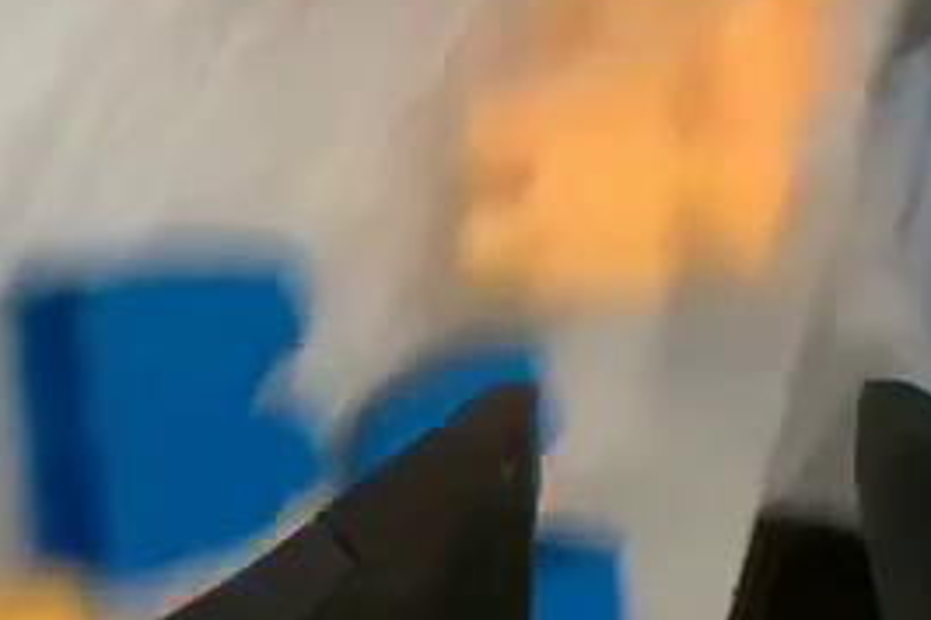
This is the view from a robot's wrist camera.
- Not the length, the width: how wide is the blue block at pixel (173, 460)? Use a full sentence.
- Width-wise, the blue block at pixel (173, 460) comes in at 51 millimetres.
